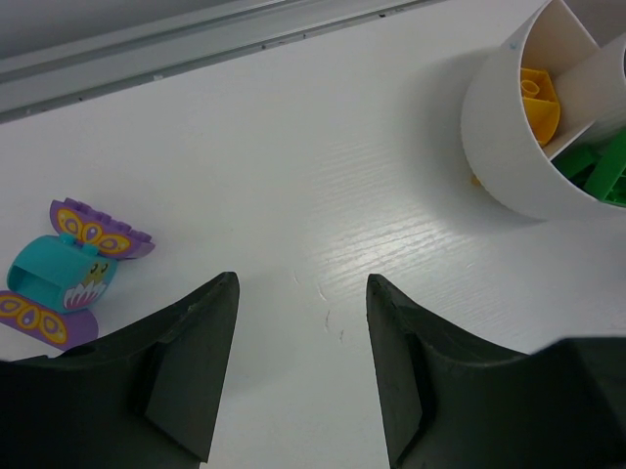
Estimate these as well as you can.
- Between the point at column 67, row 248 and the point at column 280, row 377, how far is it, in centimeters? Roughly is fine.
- It comes to 17 centimeters.
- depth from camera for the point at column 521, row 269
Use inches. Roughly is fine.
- It's 12 inches away.
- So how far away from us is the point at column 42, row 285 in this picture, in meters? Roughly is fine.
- Around 0.22 meters.
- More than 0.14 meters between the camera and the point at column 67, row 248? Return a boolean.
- True
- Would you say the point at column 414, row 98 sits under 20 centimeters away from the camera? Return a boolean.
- False
